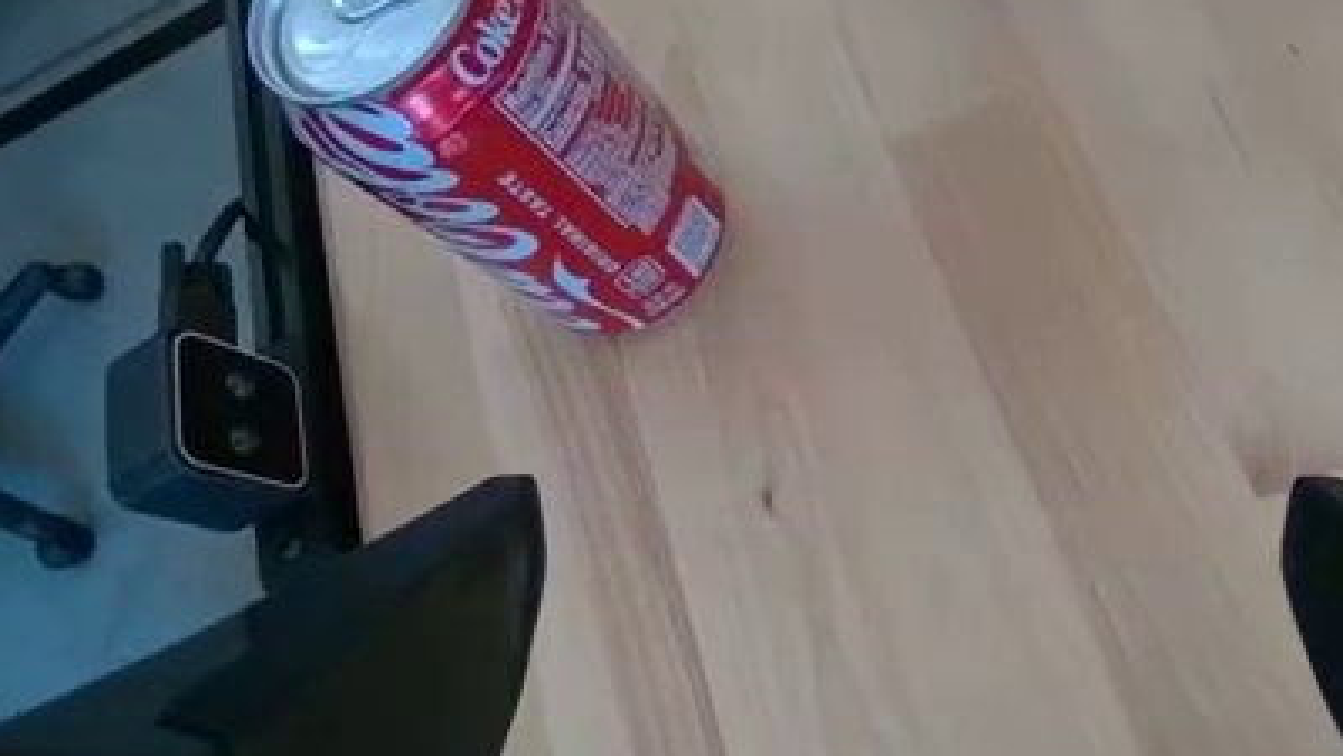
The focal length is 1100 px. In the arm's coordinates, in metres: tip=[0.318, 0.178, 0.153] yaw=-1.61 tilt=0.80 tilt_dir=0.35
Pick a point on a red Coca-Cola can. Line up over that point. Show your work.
Red Coca-Cola can: pixel (465, 95)
Going straight down, the gripper lands at: (1132, 675)
Offset right in the image ≈ -0.105 m
Offset up in the image ≈ 0.106 m
Image right, in the arm's axes = (cos(yaw), sin(yaw)) = (cos(-1.61), sin(-1.61)) = (-0.039, -0.999)
Image up, in the arm's axes = (-sin(yaw), cos(yaw)) = (0.999, -0.039)
Move = offset right × image right + offset up × image up = -0.105 × (-0.039, -0.999) + 0.106 × (0.999, -0.039) = (0.110, 0.101) m
Goal = tip + move = (0.318, 0.178) + (0.110, 0.101) = (0.428, 0.279) m
Length of the move = √(0.110² + 0.101²) = 0.149 m
Lined up already (within 0.02 m)? 0.149 ≥ 0.02, so no
